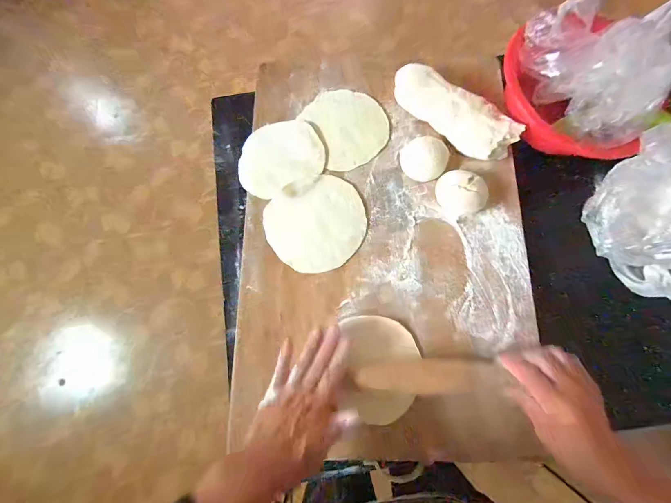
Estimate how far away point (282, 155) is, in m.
0.474
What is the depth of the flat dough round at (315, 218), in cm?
46.1
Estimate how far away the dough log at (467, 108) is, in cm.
47.6
